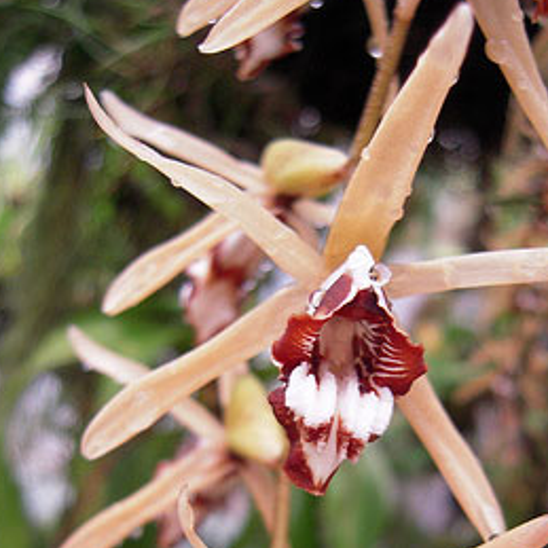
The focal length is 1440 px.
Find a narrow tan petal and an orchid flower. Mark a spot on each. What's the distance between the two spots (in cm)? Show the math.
Narrow tan petal: pixel (521, 267), depth ~ 10.0 cm
Orchid flower: pixel (341, 297), depth ~ 9.4 cm
Gap across the image ~ 1.3 cm
Depth gap = 10.0 - 9.4 = 0.6 cm
Total distance = sqrt(gap across the image**2 + depth gap**2) = sqrt(1.3**2 + 0.6**2) = 1.4 cm
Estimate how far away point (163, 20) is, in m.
0.157
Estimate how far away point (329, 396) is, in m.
0.095
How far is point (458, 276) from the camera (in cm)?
10.1
